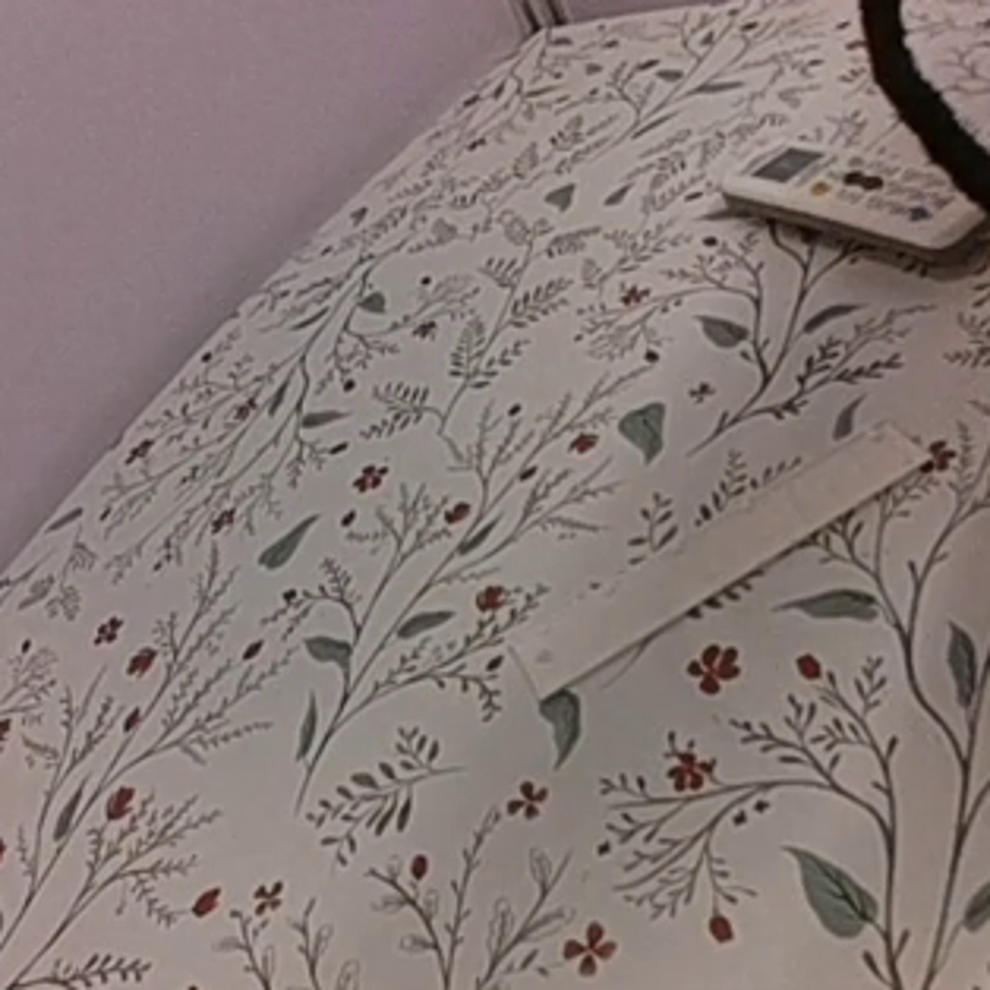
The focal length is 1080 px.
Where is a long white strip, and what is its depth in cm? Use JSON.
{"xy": [628, 610], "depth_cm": 34.7}
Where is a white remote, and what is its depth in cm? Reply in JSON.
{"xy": [896, 206], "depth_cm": 40.0}
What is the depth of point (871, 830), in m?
0.27
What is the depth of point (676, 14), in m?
0.70
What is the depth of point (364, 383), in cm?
51.1
